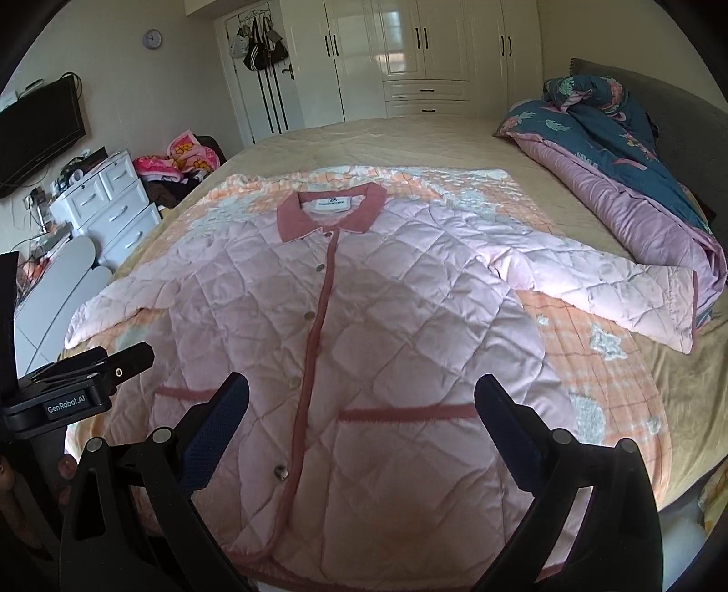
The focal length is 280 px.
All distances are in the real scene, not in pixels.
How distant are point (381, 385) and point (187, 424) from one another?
0.722ft

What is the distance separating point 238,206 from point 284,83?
8.949 ft

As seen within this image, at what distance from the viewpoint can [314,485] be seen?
0.204m

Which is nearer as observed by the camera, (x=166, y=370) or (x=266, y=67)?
(x=166, y=370)

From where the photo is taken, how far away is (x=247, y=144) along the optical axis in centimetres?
295.5

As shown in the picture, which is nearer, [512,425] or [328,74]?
[512,425]

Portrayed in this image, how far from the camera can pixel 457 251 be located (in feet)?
1.292

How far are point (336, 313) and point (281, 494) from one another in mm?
225

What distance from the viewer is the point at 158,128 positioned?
60.45 inches

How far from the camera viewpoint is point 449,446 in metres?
0.212

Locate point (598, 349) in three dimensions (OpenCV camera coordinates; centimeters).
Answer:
(31.3, 6.7, 26.8)

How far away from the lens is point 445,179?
2.194 feet

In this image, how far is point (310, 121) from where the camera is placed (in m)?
2.278

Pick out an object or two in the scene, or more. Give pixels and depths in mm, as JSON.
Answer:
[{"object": "tan bed", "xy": [410, 141], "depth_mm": 1010}]

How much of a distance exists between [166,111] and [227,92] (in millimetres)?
1168

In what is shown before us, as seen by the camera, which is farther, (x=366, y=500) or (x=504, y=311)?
(x=504, y=311)

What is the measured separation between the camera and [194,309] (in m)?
0.386

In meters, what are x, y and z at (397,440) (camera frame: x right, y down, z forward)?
(0.031, 0.126, 0.225)
